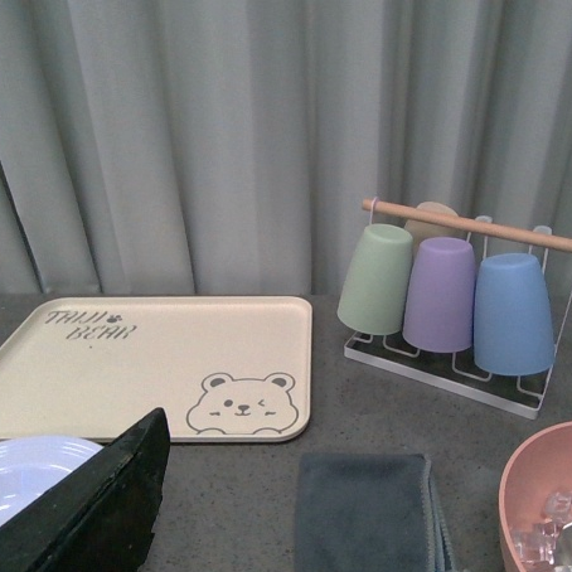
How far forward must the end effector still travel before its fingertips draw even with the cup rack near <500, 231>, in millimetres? About 399 mm.
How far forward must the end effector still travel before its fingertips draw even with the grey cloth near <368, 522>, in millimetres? About 187 mm.
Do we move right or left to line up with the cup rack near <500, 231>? I'd say right.
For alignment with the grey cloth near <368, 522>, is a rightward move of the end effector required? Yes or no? Yes
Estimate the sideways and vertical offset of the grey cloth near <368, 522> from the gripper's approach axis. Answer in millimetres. It's 27 mm right and 281 mm down in the gripper's frame.
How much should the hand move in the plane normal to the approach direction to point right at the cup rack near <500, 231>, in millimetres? The sideways and vertical offset from the gripper's axis to the cup rack near <500, 231> is 167 mm right and 115 mm down.
